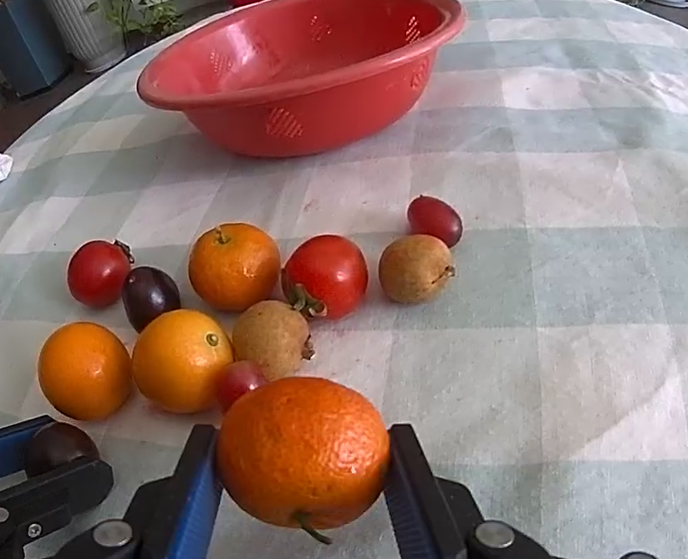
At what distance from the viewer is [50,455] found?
0.496ft

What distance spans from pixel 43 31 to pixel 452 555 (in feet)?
9.065

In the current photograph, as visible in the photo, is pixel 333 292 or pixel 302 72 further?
pixel 302 72

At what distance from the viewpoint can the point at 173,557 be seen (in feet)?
0.221

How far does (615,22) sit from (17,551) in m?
0.506

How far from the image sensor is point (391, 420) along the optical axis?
0.163 meters

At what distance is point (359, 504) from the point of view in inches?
3.95

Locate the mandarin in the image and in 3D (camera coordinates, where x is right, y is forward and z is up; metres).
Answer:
(304, 452), at (-0.007, 0.097, -0.034)

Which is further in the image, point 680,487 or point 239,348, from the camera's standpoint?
point 239,348

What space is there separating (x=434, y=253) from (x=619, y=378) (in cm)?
8.0

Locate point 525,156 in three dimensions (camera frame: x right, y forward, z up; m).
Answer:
(0.092, 0.243, 0.062)

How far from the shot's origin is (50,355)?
0.555 ft

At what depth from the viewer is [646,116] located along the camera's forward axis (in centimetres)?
25.3

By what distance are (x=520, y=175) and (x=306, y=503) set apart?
0.192 metres

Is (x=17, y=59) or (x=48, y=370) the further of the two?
(x=17, y=59)

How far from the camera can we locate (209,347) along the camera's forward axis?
16.6cm

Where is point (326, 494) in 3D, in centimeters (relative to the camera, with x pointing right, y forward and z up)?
(-0.3, 9.7, -4.3)

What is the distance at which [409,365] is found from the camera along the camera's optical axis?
0.581ft
